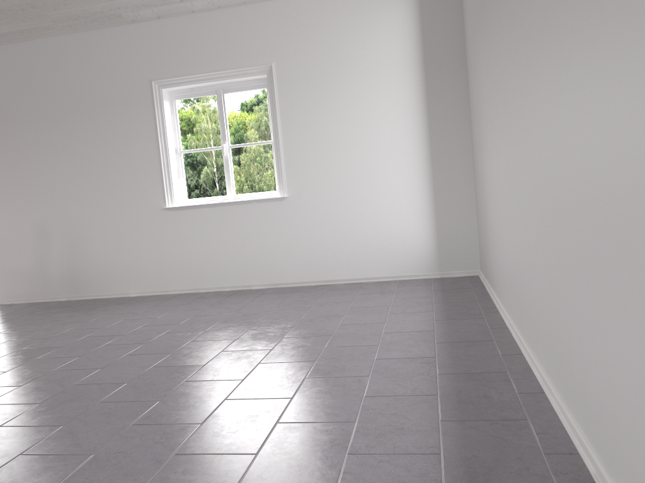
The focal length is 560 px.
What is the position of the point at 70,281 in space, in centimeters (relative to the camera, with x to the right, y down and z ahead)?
(-260, 41, 575)

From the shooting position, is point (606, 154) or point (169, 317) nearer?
point (606, 154)

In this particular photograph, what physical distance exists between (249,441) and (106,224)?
4.19 meters

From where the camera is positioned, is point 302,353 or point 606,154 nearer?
point 606,154

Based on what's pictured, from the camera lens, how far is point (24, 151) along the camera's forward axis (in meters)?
5.70

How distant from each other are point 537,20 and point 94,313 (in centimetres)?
425

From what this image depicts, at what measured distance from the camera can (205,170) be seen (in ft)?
18.3

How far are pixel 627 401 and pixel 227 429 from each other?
4.54 feet

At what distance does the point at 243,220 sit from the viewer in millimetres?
5341

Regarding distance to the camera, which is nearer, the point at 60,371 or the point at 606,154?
the point at 606,154

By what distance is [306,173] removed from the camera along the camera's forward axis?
17.0 feet

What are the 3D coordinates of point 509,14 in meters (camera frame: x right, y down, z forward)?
(0.82, -0.99, 2.44)

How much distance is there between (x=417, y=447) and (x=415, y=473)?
171 millimetres

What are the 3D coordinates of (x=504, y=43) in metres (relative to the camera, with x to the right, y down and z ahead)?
(0.86, -0.94, 2.64)

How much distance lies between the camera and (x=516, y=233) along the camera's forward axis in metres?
2.72

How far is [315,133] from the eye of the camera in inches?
202

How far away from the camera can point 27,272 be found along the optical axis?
5.83 m

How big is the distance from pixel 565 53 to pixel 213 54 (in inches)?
166

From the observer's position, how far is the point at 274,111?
5187 millimetres

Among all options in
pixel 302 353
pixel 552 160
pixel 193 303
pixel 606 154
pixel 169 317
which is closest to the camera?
pixel 606 154

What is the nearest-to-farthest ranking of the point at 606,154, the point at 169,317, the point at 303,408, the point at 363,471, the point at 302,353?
the point at 606,154, the point at 363,471, the point at 303,408, the point at 302,353, the point at 169,317

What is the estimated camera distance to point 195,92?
5489 mm

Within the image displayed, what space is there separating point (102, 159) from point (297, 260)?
220 cm
